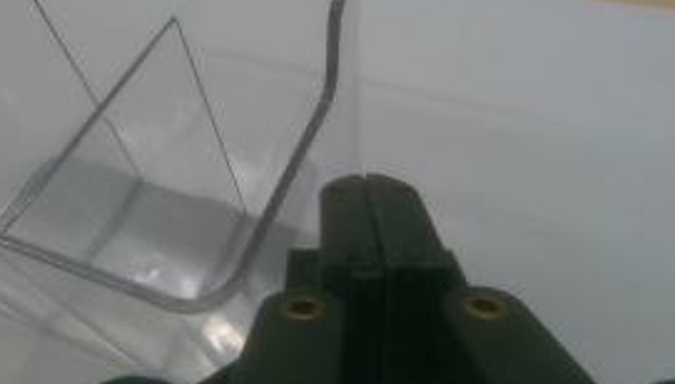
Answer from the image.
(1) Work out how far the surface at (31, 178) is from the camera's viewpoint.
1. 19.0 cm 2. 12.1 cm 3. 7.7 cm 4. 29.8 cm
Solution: 1
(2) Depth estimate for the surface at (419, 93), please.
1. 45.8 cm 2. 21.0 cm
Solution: 2
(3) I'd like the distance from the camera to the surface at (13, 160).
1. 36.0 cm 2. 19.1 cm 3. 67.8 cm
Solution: 2
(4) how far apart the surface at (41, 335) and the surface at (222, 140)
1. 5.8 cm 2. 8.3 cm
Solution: 2
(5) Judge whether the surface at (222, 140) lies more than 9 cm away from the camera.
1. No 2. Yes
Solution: 2
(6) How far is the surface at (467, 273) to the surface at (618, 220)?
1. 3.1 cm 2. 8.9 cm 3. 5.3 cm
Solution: 3
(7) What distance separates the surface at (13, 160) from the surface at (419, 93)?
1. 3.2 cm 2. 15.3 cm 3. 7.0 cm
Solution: 2
